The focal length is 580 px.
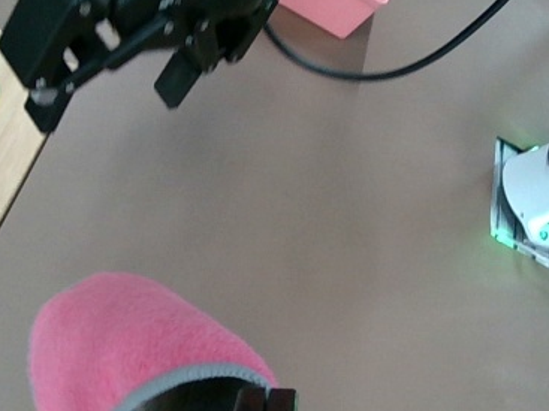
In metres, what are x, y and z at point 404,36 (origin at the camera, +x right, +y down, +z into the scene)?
(0.226, -0.292, 0.990)

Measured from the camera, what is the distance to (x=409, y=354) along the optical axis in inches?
28.74

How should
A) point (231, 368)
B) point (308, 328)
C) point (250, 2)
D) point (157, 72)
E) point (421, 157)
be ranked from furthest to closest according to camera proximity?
point (421, 157) → point (157, 72) → point (308, 328) → point (250, 2) → point (231, 368)

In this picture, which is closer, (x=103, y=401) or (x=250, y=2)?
(x=103, y=401)

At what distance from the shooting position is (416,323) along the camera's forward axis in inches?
29.76

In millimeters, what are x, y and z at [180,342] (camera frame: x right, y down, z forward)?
(-34, 50, 214)

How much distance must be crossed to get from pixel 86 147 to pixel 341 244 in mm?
333

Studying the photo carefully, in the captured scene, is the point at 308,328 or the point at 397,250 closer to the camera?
the point at 308,328

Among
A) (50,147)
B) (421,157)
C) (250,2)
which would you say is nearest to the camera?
(250,2)

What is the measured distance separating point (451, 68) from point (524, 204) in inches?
10.91

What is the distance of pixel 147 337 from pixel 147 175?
18.26 inches

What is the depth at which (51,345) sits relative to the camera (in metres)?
0.26

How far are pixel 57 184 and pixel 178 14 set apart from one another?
13.48 inches

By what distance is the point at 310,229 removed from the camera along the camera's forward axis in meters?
0.74

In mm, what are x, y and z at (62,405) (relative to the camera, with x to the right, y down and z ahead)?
(-81, 76, 224)

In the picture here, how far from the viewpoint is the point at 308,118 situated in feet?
2.67

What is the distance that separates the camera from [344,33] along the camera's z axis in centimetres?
90.6

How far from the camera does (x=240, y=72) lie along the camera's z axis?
791mm

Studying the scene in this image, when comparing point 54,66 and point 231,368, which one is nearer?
point 231,368

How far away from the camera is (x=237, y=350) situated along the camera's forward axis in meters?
0.21

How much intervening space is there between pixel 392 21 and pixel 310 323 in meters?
0.57

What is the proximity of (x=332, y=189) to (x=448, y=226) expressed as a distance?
200 mm

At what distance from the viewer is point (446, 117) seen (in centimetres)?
95.2
